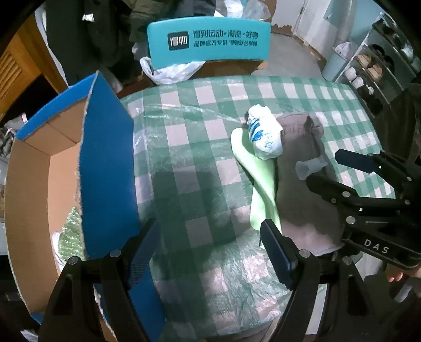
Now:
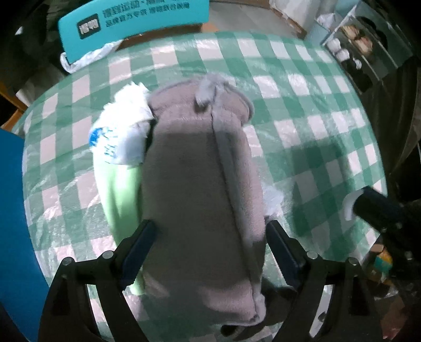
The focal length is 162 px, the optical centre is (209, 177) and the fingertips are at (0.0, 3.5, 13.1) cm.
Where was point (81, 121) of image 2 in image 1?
[212, 121]
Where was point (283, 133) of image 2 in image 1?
[332, 149]
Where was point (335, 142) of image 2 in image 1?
[358, 154]
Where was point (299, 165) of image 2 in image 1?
[342, 166]
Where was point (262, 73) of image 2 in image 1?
[318, 109]
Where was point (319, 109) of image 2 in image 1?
[349, 134]
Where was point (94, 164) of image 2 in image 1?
[235, 153]
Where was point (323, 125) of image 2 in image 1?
[351, 144]
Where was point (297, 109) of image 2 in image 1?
[337, 134]
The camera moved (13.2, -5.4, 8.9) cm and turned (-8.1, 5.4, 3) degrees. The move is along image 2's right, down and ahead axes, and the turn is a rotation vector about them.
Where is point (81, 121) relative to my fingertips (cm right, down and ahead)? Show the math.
In image 1: (212, 121)
Lens distortion: too large to triangulate
Depth ≈ 13.9 cm
Right of the camera ≈ -15.3 cm
Down from the camera ≈ -6.6 cm
Offset = (right, down, depth) - fingertips = (-15.3, -6.6, 13.9) - (0.0, 3.5, 13.1) = (-15.3, -10.1, 0.8) cm
Between the fingers? no
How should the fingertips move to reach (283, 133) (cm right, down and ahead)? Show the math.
In image 1: (332, 149)
Lens distortion: too large to triangulate
Depth ≈ 17.7 cm
Right of the camera ≈ 9.0 cm
Down from the camera ≈ -5.3 cm
Offset = (right, down, depth) - fingertips = (9.0, -5.3, 17.7) - (0.0, 3.5, 13.1) = (9.0, -8.8, 4.6) cm
Between the fingers? no
